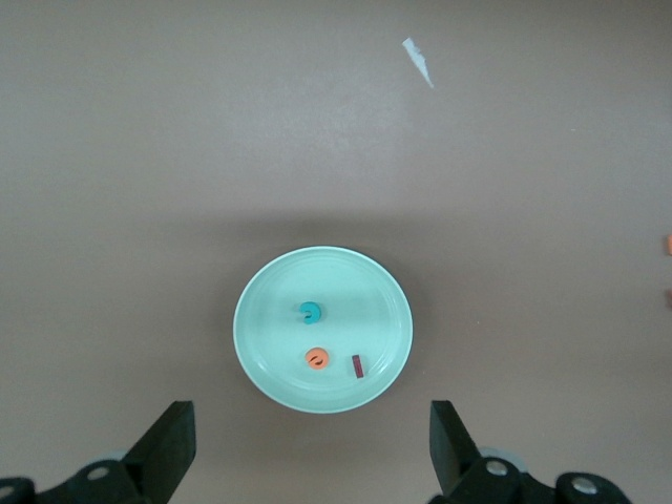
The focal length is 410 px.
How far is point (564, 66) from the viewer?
417 mm

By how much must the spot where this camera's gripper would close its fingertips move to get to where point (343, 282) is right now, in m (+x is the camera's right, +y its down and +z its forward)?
(0.016, -0.033, 0.289)

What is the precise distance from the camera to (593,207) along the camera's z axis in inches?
17.74

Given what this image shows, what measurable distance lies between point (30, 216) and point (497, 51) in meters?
0.52

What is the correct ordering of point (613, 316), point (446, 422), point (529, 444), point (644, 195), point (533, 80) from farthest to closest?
point (529, 444) > point (613, 316) > point (644, 195) > point (533, 80) > point (446, 422)

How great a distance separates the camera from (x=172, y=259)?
1.475 feet

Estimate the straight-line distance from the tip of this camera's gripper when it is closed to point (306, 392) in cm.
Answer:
32.6

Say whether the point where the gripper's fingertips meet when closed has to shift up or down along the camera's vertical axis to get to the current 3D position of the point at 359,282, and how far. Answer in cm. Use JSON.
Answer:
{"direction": "up", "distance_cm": 3.3}

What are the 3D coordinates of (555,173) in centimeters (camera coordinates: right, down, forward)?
(23.7, -9.0, 44.1)

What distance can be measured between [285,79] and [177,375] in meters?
0.35

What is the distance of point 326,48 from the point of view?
0.41 m

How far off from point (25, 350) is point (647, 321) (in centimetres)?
73.3

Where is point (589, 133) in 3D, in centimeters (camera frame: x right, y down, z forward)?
(26.9, -13.2, 43.3)

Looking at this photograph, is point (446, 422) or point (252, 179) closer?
point (446, 422)

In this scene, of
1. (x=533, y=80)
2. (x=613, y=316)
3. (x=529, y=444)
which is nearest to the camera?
(x=533, y=80)

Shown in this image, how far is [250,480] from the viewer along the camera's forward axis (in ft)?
1.68

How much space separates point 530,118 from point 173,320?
45.1 cm

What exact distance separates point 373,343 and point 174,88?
34.6 cm

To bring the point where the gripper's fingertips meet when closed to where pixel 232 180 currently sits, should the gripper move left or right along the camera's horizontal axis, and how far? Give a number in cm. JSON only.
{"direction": "left", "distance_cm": 10.3}

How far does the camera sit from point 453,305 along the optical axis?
1.544ft

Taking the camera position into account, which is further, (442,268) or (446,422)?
(442,268)

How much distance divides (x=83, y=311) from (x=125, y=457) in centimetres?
41.6

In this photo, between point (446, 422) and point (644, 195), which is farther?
point (644, 195)

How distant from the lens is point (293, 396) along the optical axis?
47.0cm

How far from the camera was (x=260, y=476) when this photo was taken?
513 mm

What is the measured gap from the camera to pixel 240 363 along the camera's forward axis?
47.9 cm

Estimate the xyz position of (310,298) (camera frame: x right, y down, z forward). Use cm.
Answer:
(-3.2, 4.7, 45.7)
